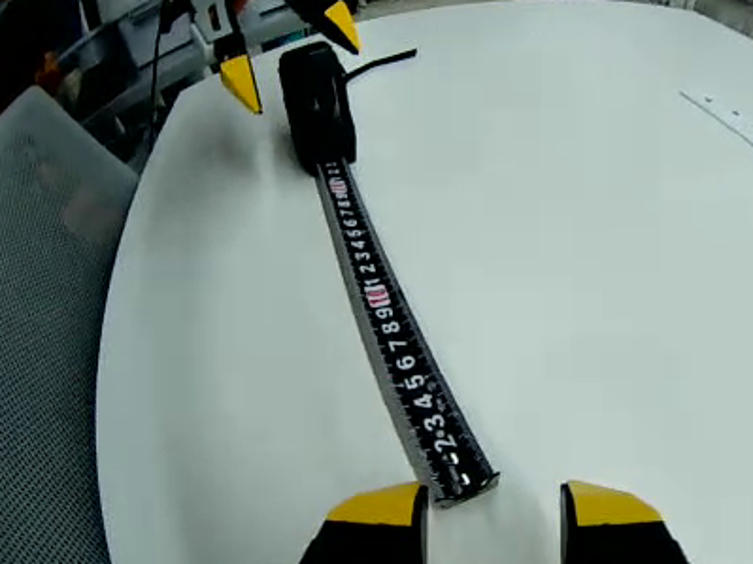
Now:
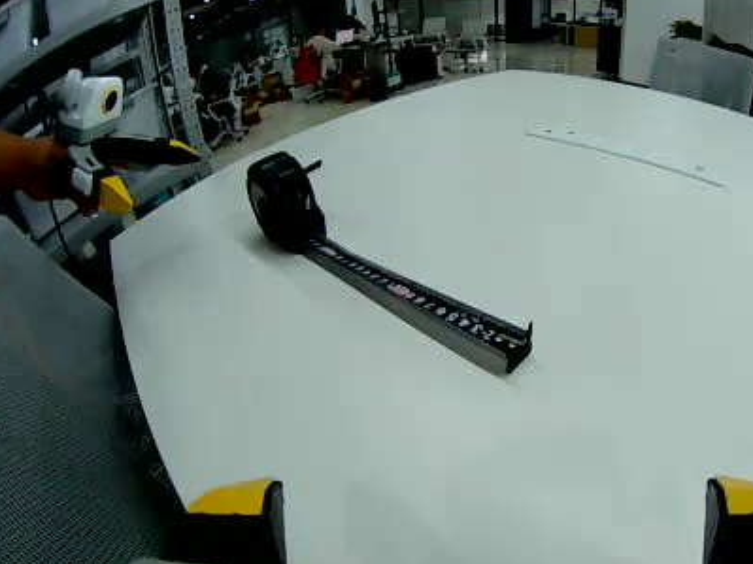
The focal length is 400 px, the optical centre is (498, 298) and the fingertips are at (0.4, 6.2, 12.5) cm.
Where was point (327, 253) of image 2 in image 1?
[334, 190]
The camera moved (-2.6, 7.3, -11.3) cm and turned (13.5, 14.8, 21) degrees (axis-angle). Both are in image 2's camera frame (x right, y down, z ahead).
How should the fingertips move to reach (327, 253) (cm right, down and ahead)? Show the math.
Match in image 1: (334, 190)
Lens distortion: large, but it has little effect on this depth
With the camera's turn undone = (334, 190) rotated by (-13.5, -14.8, -21) degrees = (186, 371)
Shift in x = 186 - 327 = -141 px
Pixels from centre = 186 - 498 = -312 px
Depth = (focal length * move right - pixels from centre * move ahead) / shift = (400 * (-2.6) - (-312) * (-11.3)) / (-141) = (-1040 - 3525.6) / (-141) = -4565.6 / (-141) = 32.4 cm
Right of the camera: about -14.9 cm
Down from the camera: about -3.9 cm
From the fingertips = (right, down, depth) - fingertips = (-14.9, -3.9, 32.4) - (0.4, 6.2, 12.5) = (-15.3, -10.1, 19.9) cm
Would the fingertips close on that exact spot? no
